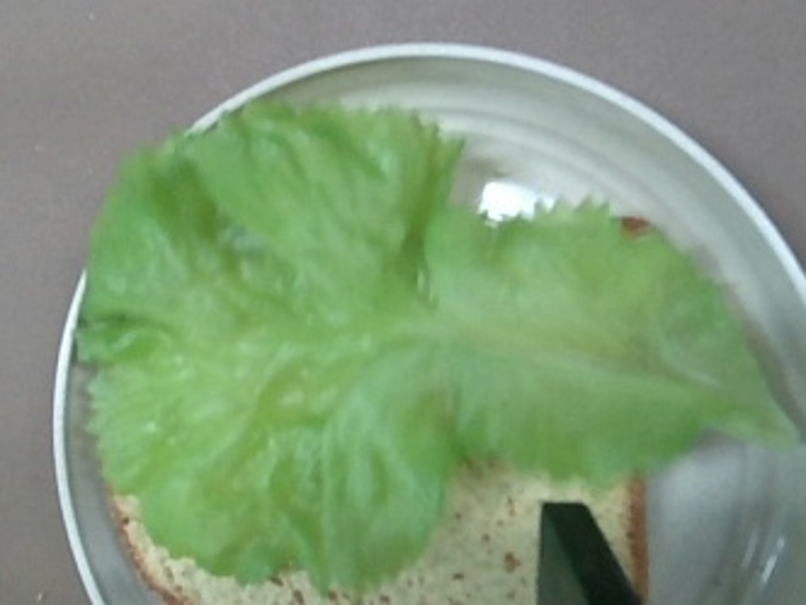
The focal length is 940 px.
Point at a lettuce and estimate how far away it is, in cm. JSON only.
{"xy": [379, 351], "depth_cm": 22.4}
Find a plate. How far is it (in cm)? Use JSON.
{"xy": [768, 496], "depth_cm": 21.8}
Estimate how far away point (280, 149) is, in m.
0.220
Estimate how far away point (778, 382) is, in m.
0.215
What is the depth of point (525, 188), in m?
0.241
